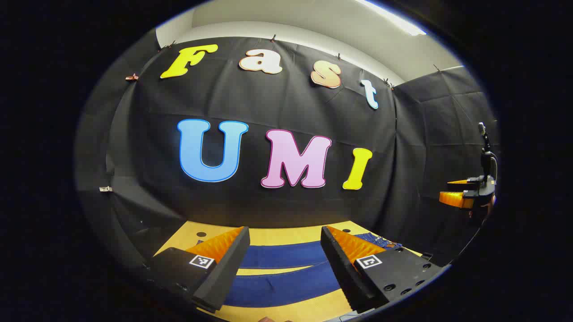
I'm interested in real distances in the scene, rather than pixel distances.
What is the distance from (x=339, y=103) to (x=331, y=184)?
52.2 centimetres

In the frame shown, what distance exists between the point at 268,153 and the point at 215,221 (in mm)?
554

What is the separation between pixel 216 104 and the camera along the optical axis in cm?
54.8

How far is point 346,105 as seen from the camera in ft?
2.334

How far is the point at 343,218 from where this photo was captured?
899 mm

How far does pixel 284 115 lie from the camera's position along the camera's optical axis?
64.4 centimetres

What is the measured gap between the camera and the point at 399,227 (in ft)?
2.620

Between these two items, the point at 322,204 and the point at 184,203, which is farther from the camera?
the point at 322,204

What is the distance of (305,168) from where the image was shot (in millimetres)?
735

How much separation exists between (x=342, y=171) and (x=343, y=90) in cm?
53.6

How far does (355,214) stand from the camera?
2.983ft

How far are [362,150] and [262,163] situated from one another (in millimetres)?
590

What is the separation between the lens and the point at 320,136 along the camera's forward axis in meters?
0.713

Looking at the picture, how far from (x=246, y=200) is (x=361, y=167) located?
70.8 centimetres

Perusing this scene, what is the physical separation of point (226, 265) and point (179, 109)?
2.456 ft

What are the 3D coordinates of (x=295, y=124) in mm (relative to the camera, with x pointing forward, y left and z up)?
(666, -26, 216)

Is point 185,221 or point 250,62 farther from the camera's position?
point 185,221

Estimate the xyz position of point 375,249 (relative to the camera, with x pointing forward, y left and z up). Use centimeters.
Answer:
(7.6, -6.5, -7.4)

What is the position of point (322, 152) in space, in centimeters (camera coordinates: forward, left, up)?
(73.6, -17.0, 6.7)

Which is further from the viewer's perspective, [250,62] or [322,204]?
[322,204]

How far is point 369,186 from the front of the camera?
0.879m
